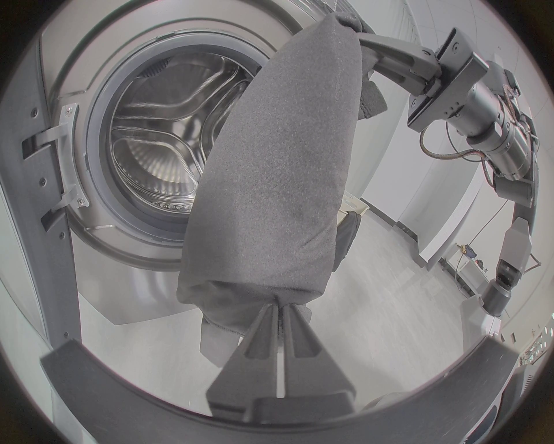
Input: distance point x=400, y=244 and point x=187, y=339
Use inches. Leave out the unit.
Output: 85.6
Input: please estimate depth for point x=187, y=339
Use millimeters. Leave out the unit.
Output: 332
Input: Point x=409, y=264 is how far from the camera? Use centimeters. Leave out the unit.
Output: 117.9
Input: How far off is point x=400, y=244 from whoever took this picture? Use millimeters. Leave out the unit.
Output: 1526
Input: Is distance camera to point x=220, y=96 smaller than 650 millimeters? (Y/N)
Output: Y
